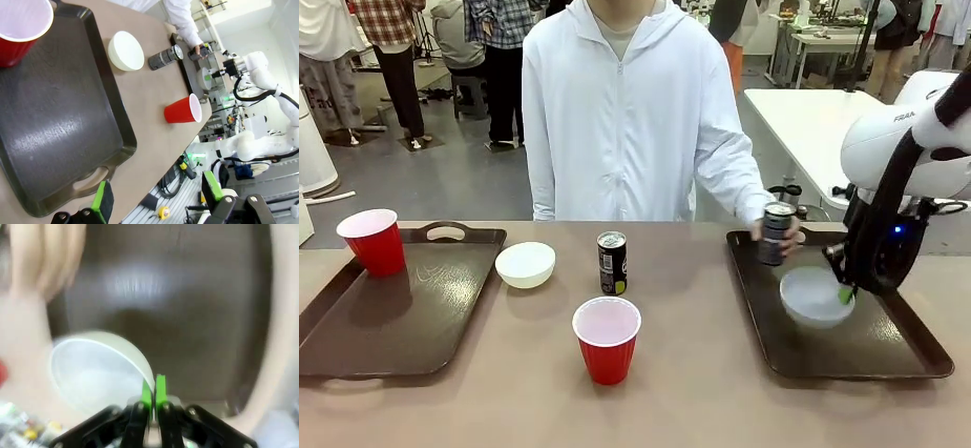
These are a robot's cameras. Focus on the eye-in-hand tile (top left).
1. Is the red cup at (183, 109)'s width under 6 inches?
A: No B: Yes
B: Yes
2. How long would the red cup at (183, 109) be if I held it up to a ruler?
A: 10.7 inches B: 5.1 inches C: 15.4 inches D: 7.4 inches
B: 5.1 inches
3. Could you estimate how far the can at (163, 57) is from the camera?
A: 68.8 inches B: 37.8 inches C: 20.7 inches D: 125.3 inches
C: 20.7 inches
